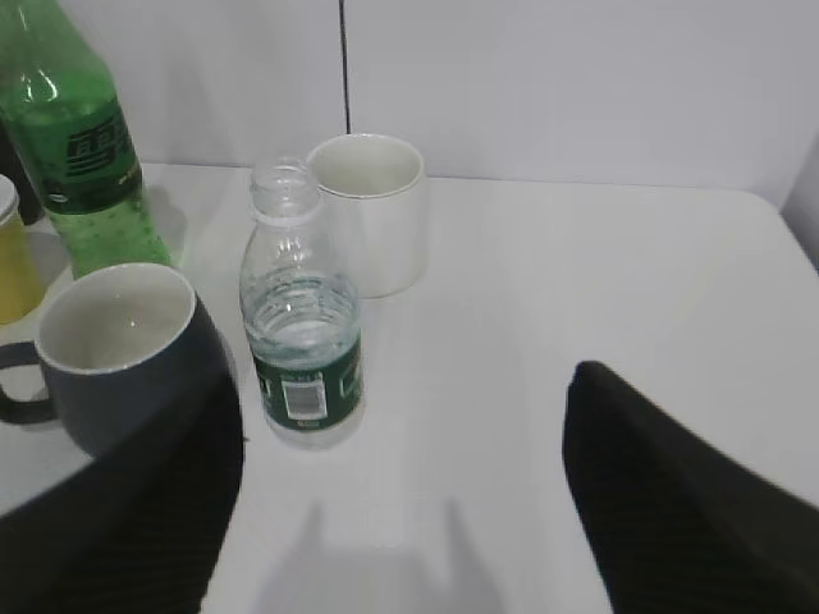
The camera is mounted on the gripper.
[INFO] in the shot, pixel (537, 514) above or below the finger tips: below
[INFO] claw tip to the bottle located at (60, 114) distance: 11.3 inches
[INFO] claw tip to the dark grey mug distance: 11.0 inches
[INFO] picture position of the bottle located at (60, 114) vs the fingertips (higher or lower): higher
